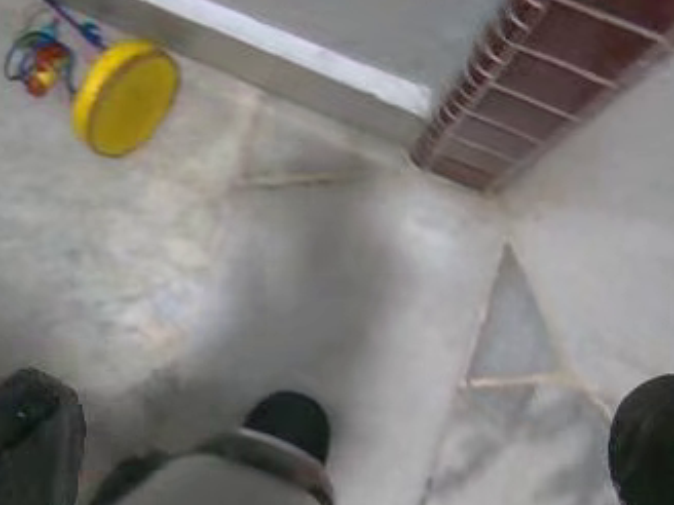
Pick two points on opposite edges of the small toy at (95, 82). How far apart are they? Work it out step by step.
Real size: about 12.9 cm
Edges: (13, 44), (164, 115)
Size in the image = sqrt((164 - 13)^2 + (115 - 44)^2) = 167 px
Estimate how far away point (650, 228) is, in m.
0.616
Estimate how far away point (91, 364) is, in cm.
63.7
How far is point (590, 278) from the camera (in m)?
0.621
